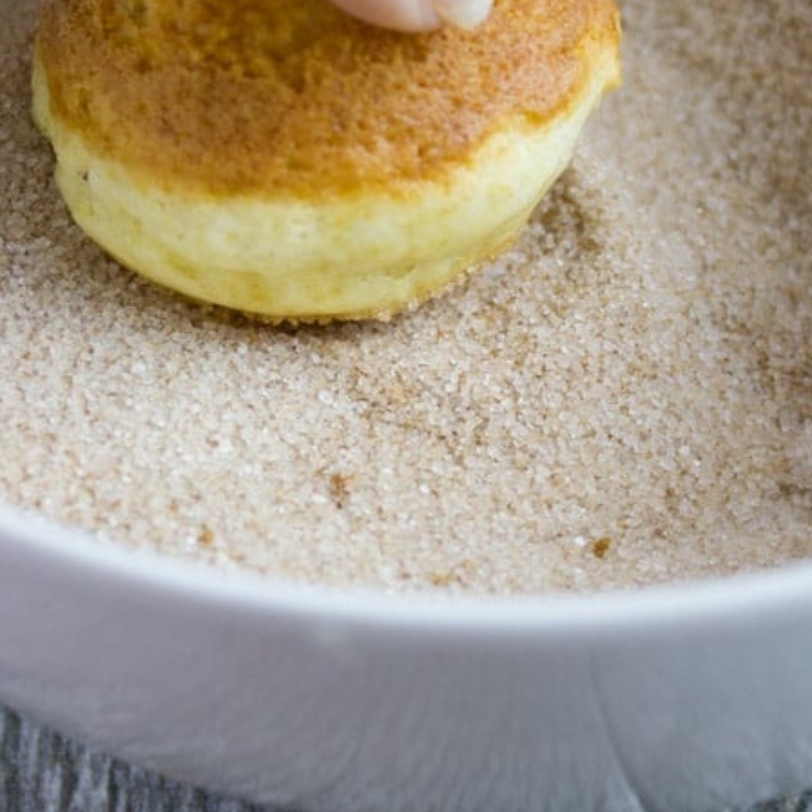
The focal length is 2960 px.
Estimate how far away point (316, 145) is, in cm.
24.1
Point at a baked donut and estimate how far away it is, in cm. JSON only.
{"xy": [310, 89], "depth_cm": 24.0}
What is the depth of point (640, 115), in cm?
28.5
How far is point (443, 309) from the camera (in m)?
0.261
